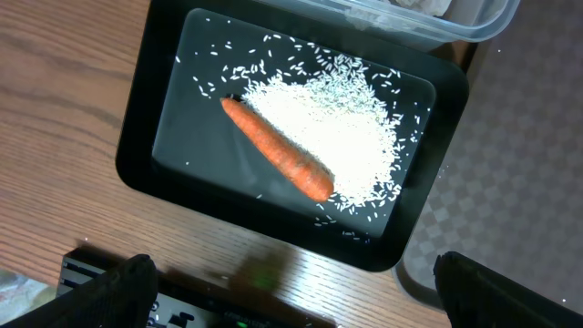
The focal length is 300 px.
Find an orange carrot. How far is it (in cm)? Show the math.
Position in the image: (298, 168)
Edge pixels: (222, 98), (329, 195)
Span in pixels = sqrt((329 - 222)**2 + (195 - 98)**2) = 144 px
Physical span ~ 13.6 cm
Depth = focal length * physical span / span in pixels = 300 * 13.6 / 144 = 28.3 cm
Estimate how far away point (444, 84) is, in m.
0.257
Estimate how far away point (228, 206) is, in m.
0.296
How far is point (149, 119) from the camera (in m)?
0.291
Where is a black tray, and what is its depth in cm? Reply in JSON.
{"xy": [178, 131], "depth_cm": 29.8}
